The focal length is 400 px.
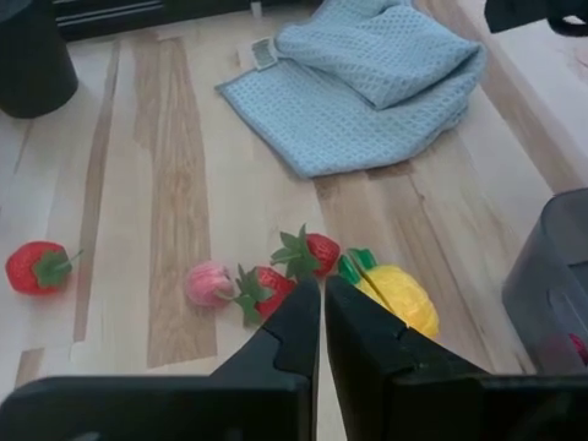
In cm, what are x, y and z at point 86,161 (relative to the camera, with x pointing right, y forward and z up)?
(-18.9, 35.7, 5.4)

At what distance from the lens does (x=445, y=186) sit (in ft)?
1.034

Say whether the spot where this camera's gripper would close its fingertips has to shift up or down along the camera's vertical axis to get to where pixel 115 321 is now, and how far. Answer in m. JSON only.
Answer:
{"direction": "down", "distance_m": 0.051}

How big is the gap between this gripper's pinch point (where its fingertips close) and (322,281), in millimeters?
156

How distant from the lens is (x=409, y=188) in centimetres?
31.7

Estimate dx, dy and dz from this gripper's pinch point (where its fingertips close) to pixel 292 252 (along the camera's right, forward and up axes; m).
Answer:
(-0.009, 0.150, -0.002)

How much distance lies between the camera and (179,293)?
27.9 centimetres

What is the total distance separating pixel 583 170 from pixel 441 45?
0.154 m

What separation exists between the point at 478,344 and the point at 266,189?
0.187 m

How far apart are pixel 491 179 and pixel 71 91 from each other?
411 mm

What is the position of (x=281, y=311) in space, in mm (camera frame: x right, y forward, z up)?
(-3, 82, -19)

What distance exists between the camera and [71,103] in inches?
15.91

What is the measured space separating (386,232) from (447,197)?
0.058 m

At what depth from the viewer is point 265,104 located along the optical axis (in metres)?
0.375

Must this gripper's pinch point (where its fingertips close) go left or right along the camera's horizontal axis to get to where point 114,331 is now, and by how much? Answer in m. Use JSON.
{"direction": "left", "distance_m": 0.130}

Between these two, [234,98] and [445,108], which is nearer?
[445,108]

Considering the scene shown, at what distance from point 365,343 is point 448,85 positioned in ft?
1.059

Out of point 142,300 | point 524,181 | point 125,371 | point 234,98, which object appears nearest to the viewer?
point 125,371

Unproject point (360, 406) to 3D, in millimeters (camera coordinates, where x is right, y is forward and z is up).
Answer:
(12, 73, -34)

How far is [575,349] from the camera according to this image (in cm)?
19.7

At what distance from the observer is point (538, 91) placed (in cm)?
36.7

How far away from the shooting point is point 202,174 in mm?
339

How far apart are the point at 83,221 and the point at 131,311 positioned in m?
0.098

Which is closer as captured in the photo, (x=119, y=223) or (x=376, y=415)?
(x=376, y=415)

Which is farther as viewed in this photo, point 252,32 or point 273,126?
point 252,32

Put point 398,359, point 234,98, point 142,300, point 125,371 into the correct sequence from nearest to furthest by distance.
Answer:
point 398,359 < point 125,371 < point 142,300 < point 234,98

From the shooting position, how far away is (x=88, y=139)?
1.224 feet
